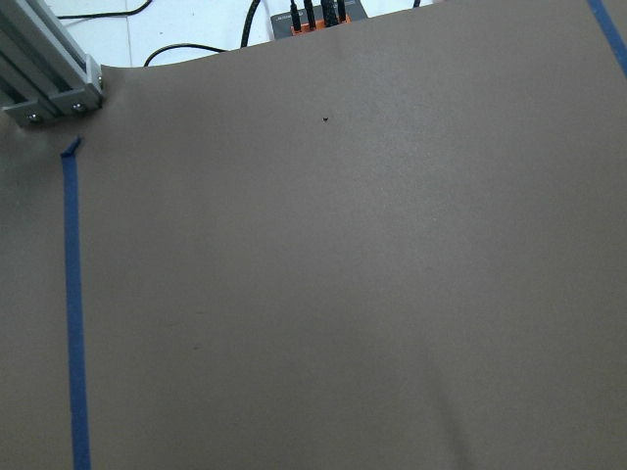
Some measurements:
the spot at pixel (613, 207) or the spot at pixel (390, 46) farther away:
the spot at pixel (390, 46)
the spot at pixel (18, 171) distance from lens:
33 cm
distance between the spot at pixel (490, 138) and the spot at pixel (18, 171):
33 cm
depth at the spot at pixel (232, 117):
33 cm
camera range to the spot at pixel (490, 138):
31 cm
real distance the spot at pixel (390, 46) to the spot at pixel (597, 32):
15 cm
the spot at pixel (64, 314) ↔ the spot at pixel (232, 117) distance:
17 cm
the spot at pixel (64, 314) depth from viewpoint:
29 cm
